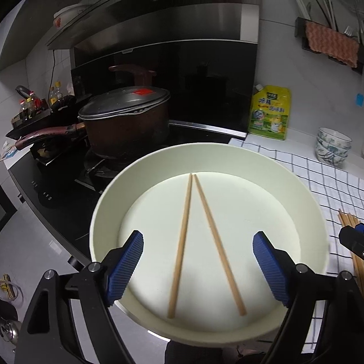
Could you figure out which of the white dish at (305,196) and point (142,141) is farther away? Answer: point (142,141)
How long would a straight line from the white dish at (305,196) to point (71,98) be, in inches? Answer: 22.6 in
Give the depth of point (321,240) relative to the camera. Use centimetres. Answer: 14.5 cm
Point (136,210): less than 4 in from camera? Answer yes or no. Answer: no
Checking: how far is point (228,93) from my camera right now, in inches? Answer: 17.5 in
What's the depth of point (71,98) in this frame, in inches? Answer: 14.4 in
